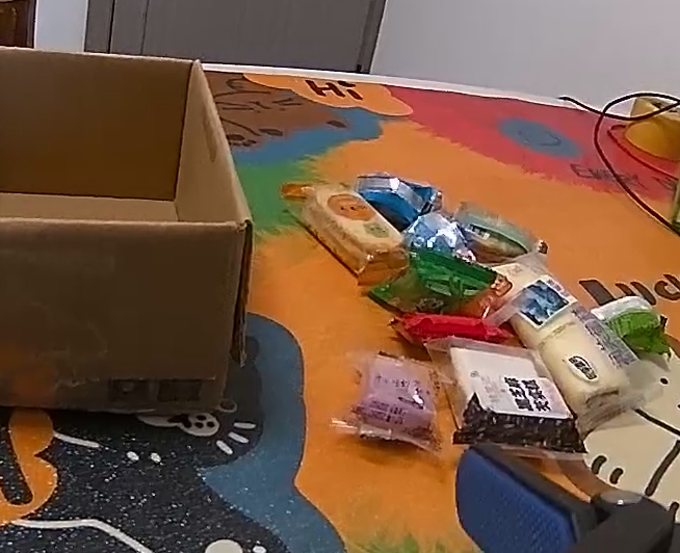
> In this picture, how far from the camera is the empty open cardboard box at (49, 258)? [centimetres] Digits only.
26.4
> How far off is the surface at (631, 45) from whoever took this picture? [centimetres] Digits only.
135.7
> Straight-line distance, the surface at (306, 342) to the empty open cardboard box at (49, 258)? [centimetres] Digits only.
17.0
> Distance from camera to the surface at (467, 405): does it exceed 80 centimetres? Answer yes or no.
No.
